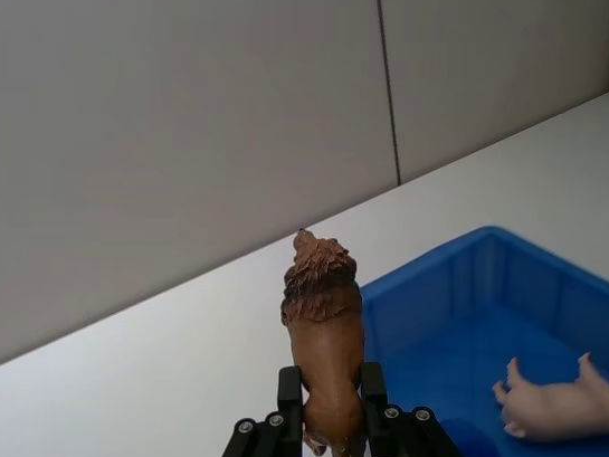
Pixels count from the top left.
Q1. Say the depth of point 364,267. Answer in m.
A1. 0.448

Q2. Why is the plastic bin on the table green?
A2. The plastic bin is not green; it is blue.

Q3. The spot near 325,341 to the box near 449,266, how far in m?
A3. 0.187

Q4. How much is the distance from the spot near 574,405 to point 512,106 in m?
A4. 0.489

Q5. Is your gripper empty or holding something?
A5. Holding something

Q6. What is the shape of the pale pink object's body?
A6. Its body is rounded and elongated, with short stubby legs sticking out.

